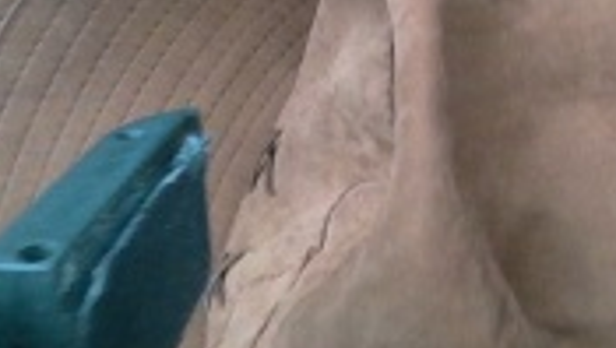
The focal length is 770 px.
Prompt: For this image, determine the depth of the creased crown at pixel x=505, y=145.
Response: 13.5 centimeters

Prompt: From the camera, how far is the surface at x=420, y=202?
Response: 9.8 centimeters

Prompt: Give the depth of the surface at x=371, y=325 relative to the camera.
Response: 10.0 centimeters

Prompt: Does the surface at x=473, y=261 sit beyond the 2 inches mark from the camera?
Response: Yes

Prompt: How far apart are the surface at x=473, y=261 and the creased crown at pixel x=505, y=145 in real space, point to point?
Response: 4.2 centimeters

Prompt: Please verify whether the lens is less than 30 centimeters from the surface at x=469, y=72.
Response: Yes

